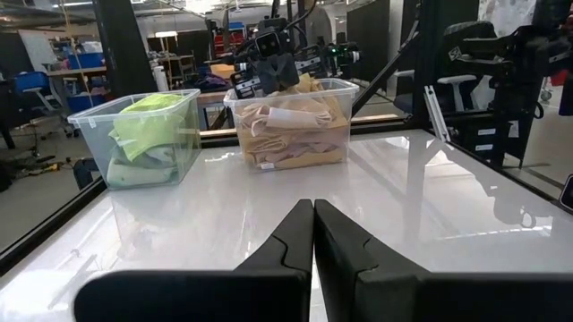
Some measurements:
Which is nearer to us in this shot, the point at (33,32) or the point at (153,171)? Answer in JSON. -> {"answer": "point at (153,171)"}
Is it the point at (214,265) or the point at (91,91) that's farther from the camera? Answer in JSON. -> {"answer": "point at (91,91)"}
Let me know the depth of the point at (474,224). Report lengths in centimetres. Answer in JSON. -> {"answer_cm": 37.1}
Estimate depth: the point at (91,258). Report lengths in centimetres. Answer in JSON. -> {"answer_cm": 37.6}
